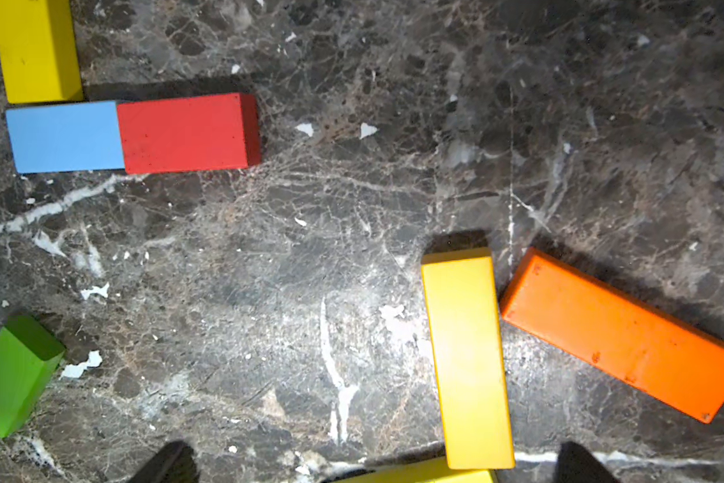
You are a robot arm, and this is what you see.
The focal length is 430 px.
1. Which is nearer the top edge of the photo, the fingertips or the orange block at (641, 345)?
the orange block at (641, 345)
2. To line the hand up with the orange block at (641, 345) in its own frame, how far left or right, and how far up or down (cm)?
right: 10.5cm; down: 3.0cm
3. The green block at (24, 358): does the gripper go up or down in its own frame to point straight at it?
down
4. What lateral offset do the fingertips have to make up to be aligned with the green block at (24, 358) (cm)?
left: 18.1cm
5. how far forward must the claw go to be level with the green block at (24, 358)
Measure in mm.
104mm
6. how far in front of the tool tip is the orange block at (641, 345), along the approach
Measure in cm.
6.6cm
